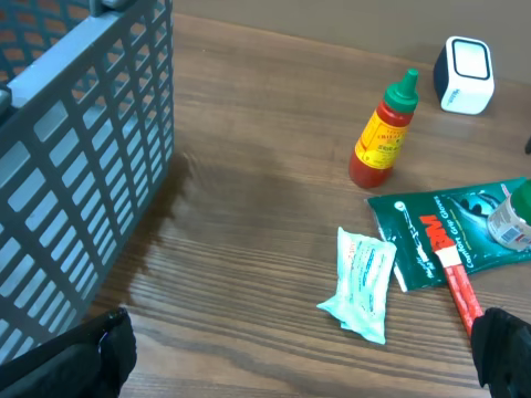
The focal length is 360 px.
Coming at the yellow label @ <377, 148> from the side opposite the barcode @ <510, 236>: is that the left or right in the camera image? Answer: left
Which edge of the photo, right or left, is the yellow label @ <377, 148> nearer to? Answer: right
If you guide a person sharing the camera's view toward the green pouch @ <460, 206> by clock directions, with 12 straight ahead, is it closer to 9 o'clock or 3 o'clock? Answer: 3 o'clock
